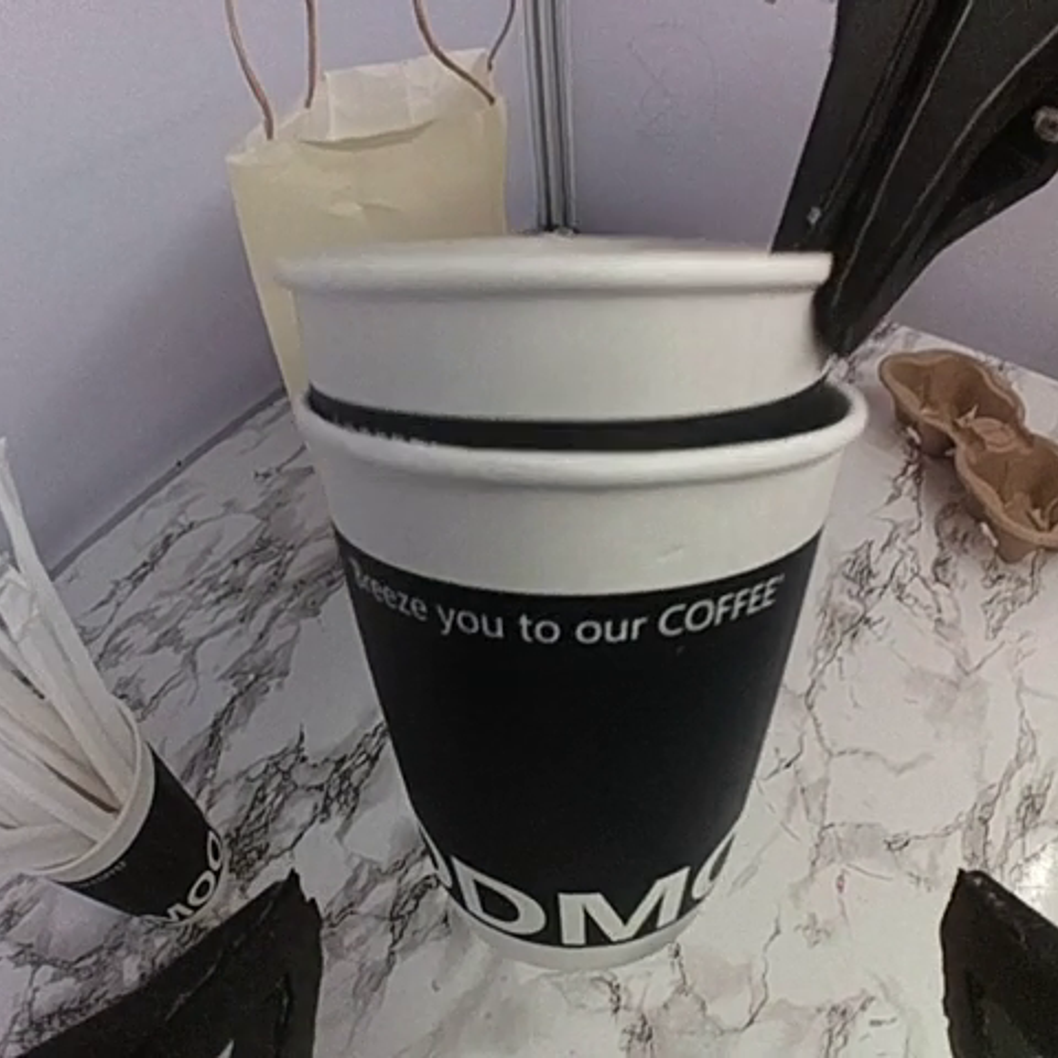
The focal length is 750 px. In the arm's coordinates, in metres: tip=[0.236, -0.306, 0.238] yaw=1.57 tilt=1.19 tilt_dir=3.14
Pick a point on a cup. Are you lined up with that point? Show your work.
Cup: pixel (576, 578)
Spot straight below the gripper: (636, 1055)
Gap right in the picture ≈ -0.005 m
Gap up in the picture ≈ 0.027 m
Picture right, in the arm's axes = (cos(yaw), sin(yaw)) = (cos(1.57), sin(1.57)) = (0.001, 1.000)
Picture up, in the arm's axes = (-sin(yaw), cos(yaw)) = (-1.000, 0.001)
Move = gap right × picture right + gap up × picture up = -0.005 × (0.001, 1.000) + 0.027 × (-1.000, 0.001) = (-0.027, -0.005) m
Target = tip + move = (0.236, -0.306) + (-0.027, -0.005) = (0.209, -0.311) m
Distance to move = √((-0.027)² + (-0.005)²) = 0.027 m
Lined up (within 0.02 m)? 0.027 ≥ 0.02, so no
